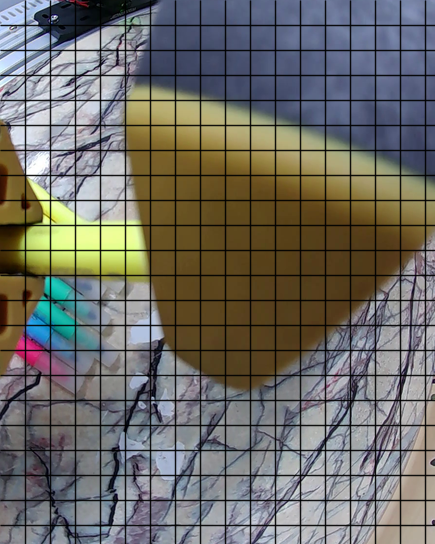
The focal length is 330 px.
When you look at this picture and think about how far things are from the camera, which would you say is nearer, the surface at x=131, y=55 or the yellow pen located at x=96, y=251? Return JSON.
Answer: {"answer": "yellow pen located at x=96, y=251"}
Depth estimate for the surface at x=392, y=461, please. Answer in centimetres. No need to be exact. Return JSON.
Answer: {"answer_cm": 35}
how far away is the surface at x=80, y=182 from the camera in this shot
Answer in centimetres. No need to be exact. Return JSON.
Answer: {"answer_cm": 24}
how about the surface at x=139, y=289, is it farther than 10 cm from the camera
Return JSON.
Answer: {"answer": true}
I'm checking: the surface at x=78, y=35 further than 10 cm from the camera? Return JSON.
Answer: {"answer": true}
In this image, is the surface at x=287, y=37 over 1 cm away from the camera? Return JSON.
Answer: {"answer": true}
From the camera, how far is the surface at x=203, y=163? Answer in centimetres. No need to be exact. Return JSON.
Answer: {"answer_cm": 3}
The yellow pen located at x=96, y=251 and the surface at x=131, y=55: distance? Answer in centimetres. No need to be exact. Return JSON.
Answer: {"answer_cm": 33}
